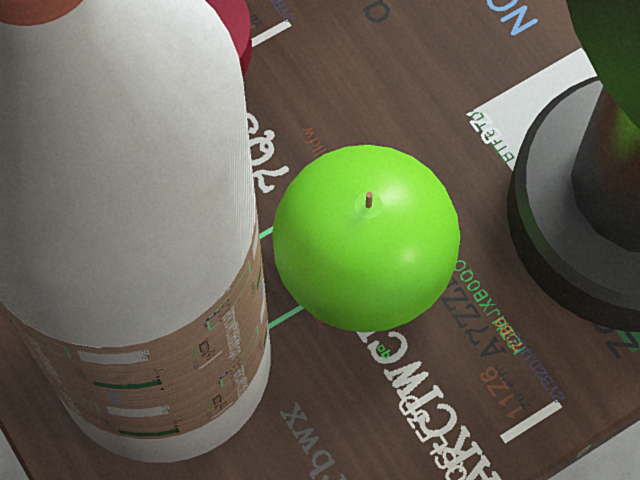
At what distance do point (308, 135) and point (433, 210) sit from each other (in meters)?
0.098

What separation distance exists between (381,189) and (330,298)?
46 mm

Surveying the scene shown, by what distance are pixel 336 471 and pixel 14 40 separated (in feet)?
0.985

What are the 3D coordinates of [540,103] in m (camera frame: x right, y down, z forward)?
(0.097, -0.060, 0.636)

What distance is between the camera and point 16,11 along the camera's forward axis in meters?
0.308

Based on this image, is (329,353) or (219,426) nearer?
(219,426)

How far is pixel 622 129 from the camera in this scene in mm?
505

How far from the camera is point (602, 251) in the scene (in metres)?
0.573

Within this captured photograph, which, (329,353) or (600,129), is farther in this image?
(329,353)

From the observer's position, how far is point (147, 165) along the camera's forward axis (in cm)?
35.1

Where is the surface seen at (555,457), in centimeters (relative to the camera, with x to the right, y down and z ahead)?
(9.4, 8.7, 57.8)

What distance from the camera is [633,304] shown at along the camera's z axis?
0.568 meters

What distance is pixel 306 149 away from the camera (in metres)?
0.628

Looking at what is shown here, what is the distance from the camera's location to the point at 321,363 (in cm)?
59.2

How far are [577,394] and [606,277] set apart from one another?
0.052m

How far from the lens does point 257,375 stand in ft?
1.819

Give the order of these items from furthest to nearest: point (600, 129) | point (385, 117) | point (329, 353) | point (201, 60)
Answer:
point (385, 117) > point (329, 353) > point (600, 129) > point (201, 60)

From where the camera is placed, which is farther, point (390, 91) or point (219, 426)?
point (390, 91)

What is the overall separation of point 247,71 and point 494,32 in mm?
112

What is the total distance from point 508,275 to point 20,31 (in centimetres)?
33.1

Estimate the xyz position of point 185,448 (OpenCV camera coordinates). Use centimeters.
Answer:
(-5.2, 8.1, 56.1)

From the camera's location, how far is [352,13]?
2.140 ft

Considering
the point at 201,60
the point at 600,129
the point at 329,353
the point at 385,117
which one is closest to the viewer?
the point at 201,60
